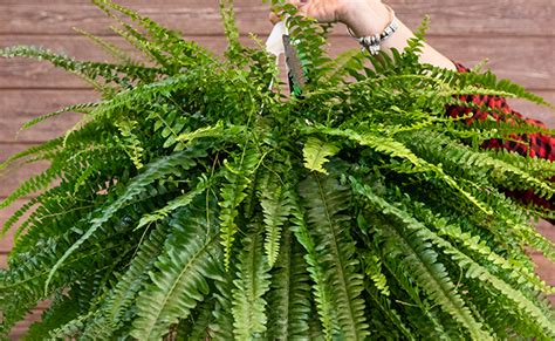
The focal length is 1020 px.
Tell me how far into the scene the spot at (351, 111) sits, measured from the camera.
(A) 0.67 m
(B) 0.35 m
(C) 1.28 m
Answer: (C) 1.28 m
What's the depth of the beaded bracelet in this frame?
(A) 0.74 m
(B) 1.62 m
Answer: (B) 1.62 m
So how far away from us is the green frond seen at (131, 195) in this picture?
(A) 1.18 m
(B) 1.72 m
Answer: (A) 1.18 m
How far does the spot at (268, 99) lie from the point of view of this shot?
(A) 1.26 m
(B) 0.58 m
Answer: (A) 1.26 m
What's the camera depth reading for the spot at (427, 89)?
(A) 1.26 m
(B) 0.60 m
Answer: (A) 1.26 m
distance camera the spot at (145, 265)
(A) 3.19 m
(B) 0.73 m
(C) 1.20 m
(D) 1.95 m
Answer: (C) 1.20 m
